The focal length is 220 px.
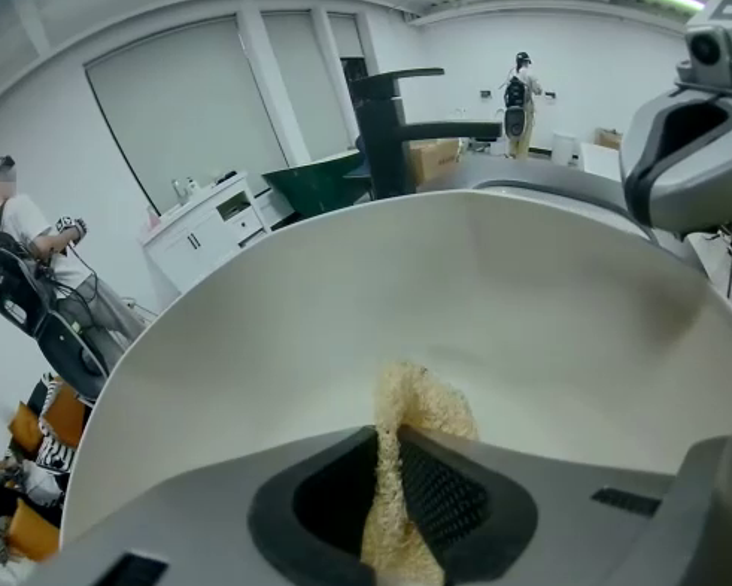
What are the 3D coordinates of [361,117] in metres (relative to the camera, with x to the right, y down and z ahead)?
(-0.007, -0.198, 0.223)

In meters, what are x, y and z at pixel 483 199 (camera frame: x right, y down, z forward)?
(0.061, -0.051, 0.107)

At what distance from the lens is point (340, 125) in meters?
2.86

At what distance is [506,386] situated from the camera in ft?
0.37

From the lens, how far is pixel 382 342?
14.7 centimetres

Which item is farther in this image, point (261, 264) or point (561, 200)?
point (561, 200)

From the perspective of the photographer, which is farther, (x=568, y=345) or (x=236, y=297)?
(x=236, y=297)

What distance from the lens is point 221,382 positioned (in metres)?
0.12

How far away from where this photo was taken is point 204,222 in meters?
1.66

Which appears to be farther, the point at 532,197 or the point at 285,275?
the point at 532,197

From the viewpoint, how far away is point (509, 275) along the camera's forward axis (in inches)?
4.36

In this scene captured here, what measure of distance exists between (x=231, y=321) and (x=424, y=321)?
0.398ft

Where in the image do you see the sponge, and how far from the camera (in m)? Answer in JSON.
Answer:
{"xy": [421, 400], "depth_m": 0.113}

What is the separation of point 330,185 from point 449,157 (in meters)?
1.56

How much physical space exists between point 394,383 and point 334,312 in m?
0.06

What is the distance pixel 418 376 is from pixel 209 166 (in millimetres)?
2799

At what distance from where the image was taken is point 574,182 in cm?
32.9

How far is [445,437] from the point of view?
0.08 meters
